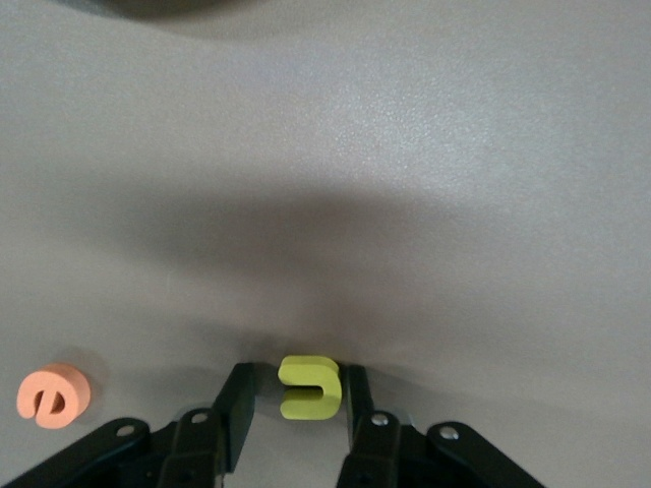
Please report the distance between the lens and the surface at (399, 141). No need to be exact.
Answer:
Its depth is about 6 inches.
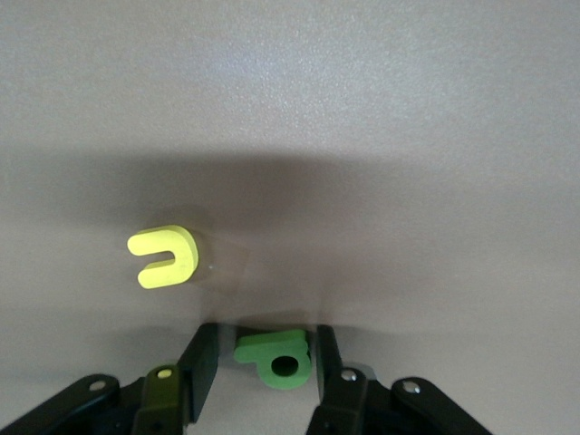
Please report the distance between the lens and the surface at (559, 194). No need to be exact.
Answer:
Its depth is about 6 inches.
